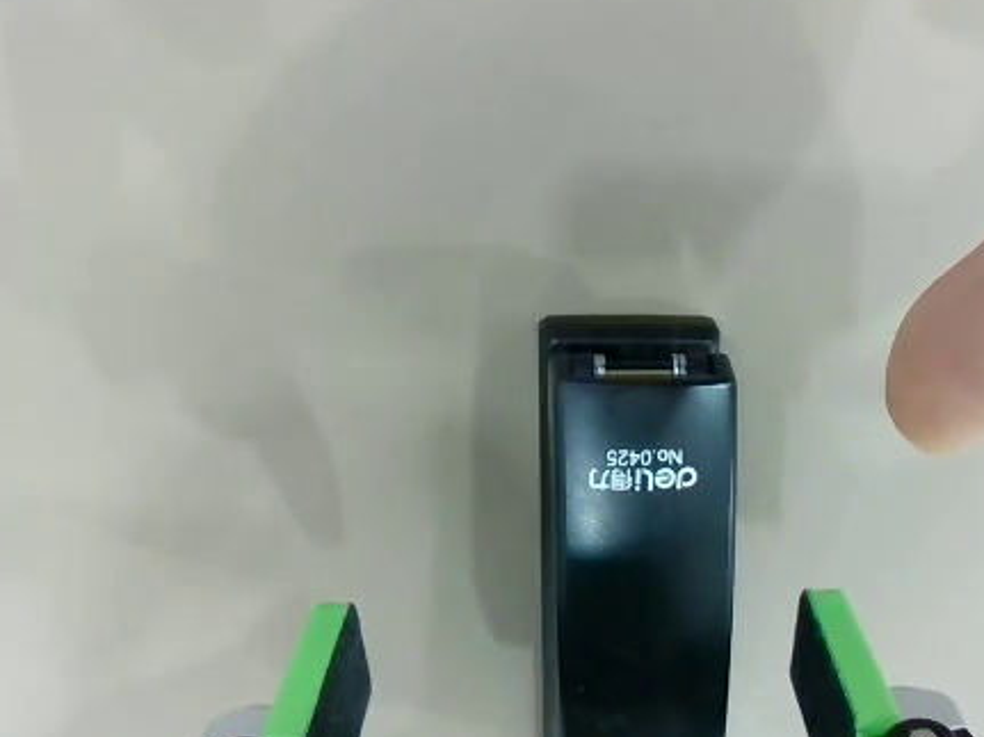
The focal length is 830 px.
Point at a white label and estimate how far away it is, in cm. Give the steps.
Location: (628, 468)
Opposite edges: (592, 470), (695, 470)
Size in pixels = 695 - 592 = 103 px
Actual size ≈ 1.5 cm
Distance from the camera = focal length * actual size / size in pixels = 830 * 1.5 / 103 = 12.1 cm
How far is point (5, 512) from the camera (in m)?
0.166
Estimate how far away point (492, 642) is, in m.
0.177
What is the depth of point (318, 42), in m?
0.133
